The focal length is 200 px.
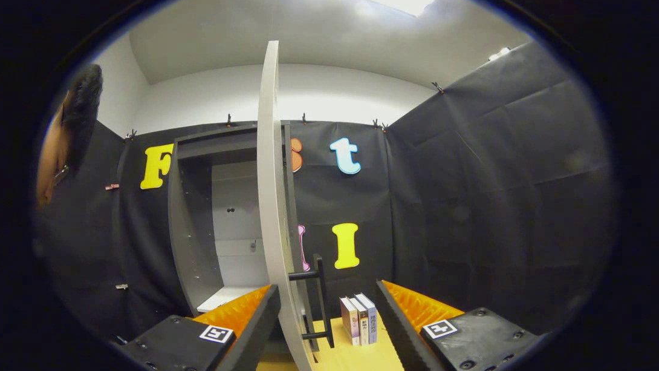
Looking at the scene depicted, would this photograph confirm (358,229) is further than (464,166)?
Yes

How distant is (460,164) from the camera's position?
740 millimetres

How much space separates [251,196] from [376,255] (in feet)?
2.792

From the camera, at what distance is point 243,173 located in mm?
754

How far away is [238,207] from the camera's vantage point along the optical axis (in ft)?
2.369

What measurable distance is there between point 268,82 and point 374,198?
3.692 feet

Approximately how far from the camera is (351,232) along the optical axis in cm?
112.0

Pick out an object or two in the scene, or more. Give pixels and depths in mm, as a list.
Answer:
- door (271, 206): 141 mm

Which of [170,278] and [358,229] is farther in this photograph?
[358,229]

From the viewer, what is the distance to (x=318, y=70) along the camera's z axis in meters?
1.705

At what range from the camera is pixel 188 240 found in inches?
18.42

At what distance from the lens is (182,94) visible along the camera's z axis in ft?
3.627

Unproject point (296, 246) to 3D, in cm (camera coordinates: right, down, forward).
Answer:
(-8.0, 16.7, 44.8)

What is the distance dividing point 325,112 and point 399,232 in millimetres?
1159

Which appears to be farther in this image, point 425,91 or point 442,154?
point 425,91

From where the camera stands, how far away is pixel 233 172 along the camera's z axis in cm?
74.4

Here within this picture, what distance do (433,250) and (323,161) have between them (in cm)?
87.4

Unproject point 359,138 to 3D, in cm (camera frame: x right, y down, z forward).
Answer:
(21.2, -37.4, 132.5)
